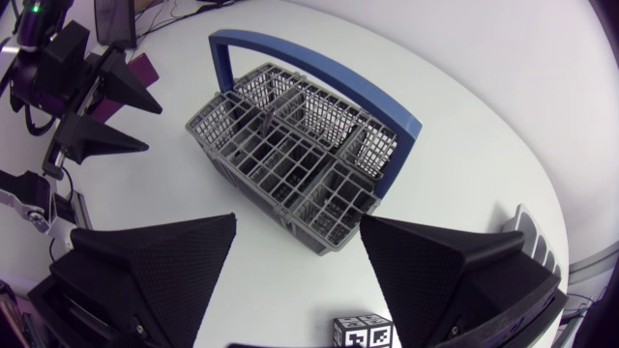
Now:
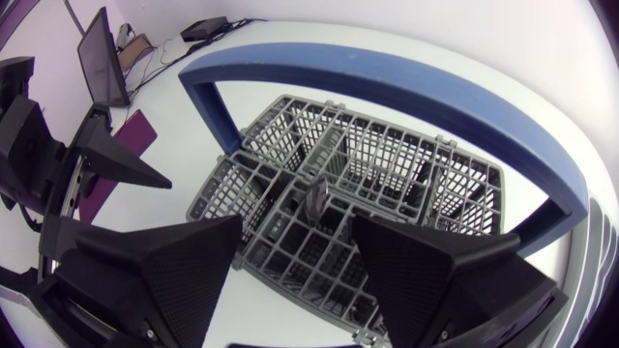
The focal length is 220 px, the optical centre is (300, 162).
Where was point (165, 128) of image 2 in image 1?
[166, 73]
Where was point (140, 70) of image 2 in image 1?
[150, 17]
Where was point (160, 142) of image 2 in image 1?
[160, 82]
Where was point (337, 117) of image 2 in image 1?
[298, 83]
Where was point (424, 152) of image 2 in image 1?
[347, 114]
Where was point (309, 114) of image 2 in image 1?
[282, 78]
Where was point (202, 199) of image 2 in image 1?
[199, 116]
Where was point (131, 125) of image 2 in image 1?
[135, 64]
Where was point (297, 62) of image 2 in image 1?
[270, 45]
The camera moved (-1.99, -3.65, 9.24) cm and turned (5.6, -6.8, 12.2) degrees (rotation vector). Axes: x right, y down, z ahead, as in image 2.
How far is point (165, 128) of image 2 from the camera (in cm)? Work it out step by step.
In image 1: (166, 73)
Lens distortion: too large to triangulate
Estimated depth: about 43.8 cm
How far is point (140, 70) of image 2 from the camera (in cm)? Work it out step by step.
In image 1: (150, 17)
Lens distortion: too large to triangulate
Estimated depth: about 81.4 cm
